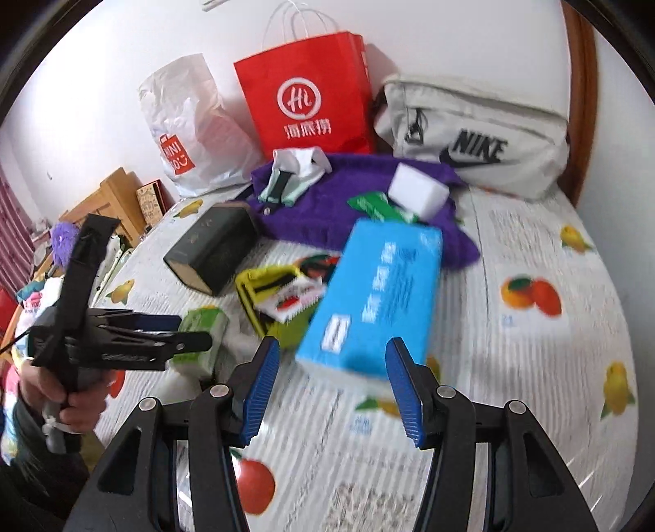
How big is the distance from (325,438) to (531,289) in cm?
26.1

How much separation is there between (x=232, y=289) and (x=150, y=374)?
0.158 m

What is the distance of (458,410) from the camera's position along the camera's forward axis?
6.5 cm

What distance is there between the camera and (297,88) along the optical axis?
14.17 inches

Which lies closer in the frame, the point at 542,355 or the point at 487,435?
the point at 487,435

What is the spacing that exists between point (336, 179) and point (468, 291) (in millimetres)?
307

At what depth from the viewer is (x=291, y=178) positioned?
412 millimetres

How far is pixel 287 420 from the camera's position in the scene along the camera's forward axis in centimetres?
18.7

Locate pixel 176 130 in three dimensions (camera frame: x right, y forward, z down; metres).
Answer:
(-0.313, 0.370, -0.296)

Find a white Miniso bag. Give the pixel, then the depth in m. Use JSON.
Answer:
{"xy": [188, 131], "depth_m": 0.374}

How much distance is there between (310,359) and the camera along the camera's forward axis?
0.165 m

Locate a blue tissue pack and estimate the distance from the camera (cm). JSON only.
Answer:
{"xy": [369, 298], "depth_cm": 18.5}

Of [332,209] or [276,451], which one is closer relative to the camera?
[276,451]

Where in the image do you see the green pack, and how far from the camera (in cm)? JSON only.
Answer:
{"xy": [206, 318], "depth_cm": 23.5}

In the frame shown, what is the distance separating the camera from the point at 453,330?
0.214 meters

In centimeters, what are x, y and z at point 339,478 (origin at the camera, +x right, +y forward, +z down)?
(0.6, 14.8, 15.3)

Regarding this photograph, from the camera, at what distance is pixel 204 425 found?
58 mm

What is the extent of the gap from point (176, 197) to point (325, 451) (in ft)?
3.161

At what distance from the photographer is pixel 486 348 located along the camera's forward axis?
194 mm

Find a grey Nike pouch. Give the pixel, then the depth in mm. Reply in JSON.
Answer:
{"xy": [475, 138], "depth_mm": 302}

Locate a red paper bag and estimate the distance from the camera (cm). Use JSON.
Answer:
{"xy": [311, 93], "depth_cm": 36.4}

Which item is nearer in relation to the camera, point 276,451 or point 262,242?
point 276,451
